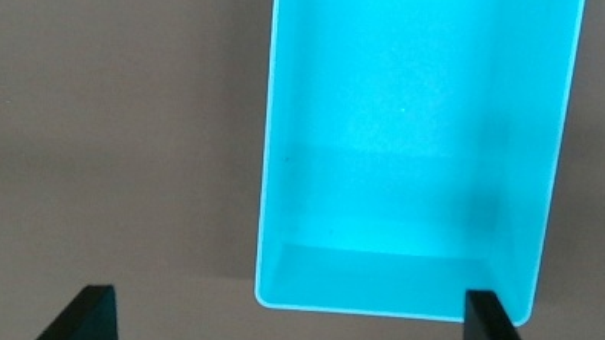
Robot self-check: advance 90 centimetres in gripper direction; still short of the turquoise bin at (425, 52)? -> Nope.
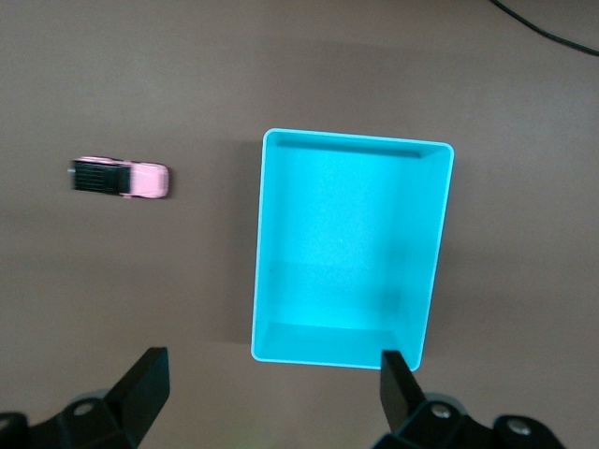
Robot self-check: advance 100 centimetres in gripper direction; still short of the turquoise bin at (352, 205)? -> Nope.
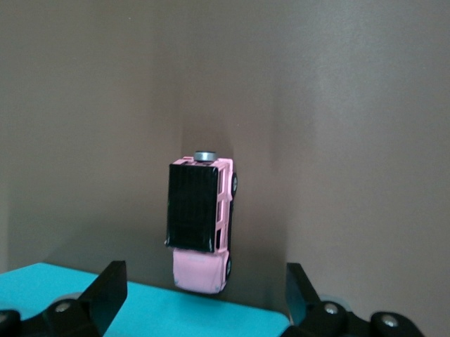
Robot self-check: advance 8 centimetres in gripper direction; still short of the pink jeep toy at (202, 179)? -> Nope.
